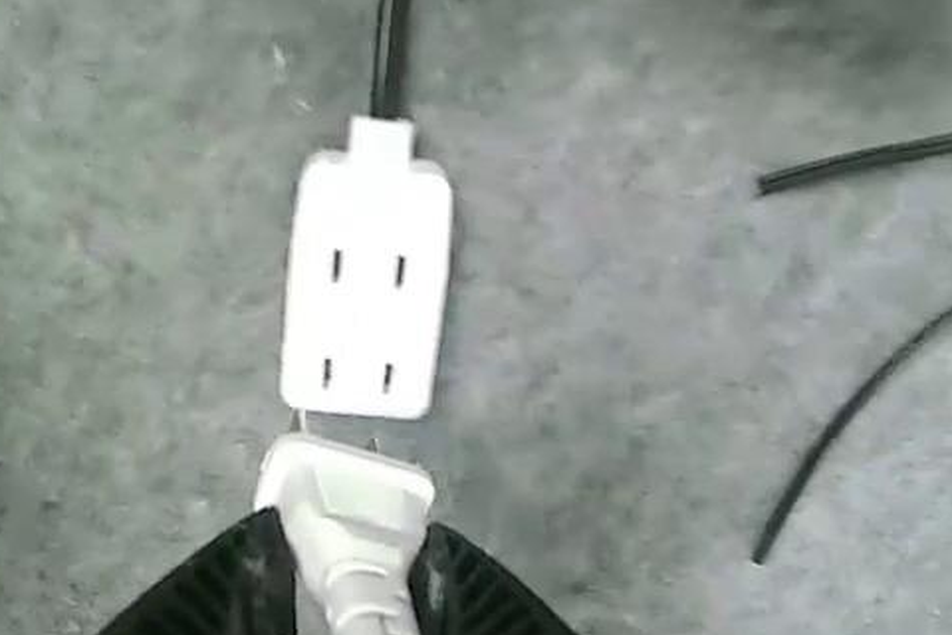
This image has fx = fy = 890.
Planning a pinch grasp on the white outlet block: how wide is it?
30mm
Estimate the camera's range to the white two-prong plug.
122mm
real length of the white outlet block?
56mm
